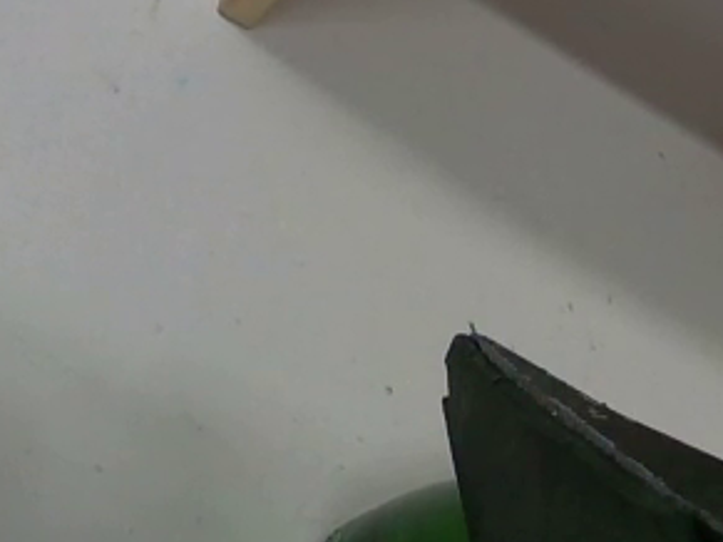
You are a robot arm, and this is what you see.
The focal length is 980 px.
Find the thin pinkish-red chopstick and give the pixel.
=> No thin pinkish-red chopstick in view.
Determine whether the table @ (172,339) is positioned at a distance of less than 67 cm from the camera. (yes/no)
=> Yes.
